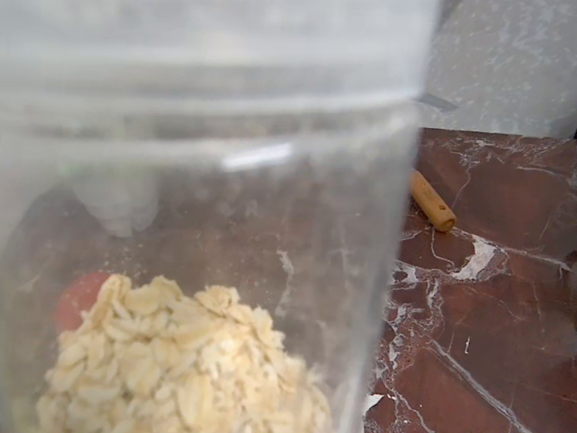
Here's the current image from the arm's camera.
**How far is point column 401, row 244 from me, looking through this camera in inches?**
20.3 inches

**depth of point column 440, row 277
Report lengths in inches.**
18.9 inches

**Which object has the greater depth, point column 448, row 135 or point column 422, row 428?**
point column 448, row 135

